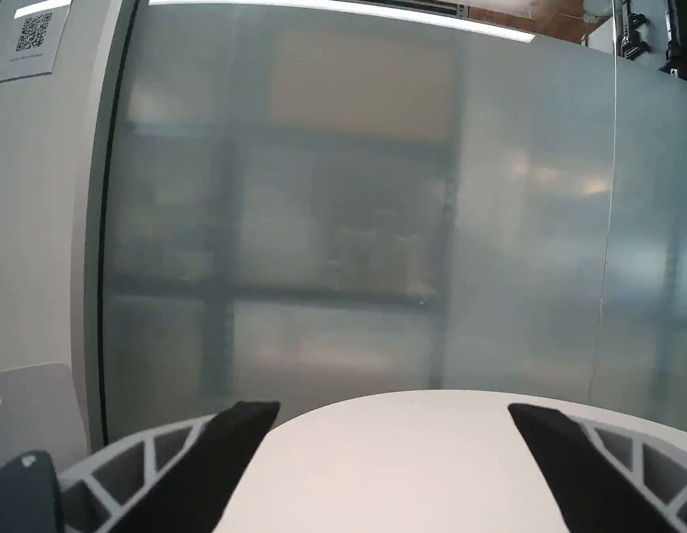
Can you tell if the point at column 500, row 332 is more than 0.4 m away from the camera? Write 1 for yes and 0 for no.
Answer: 1
Between the point at column 440, row 520 and the point at column 122, row 87, which is nearer the lens?
Answer: Should be the point at column 440, row 520.
Depth estimate for the point at column 503, row 443, please.
Answer: Approximately 0.602 m.
Range to the point at column 131, row 178?
Answer: Depth: 1.001 m.
At what distance from the camera does the point at column 250, row 26 appear?
Answer: It's roughly 0.998 m from the lens.
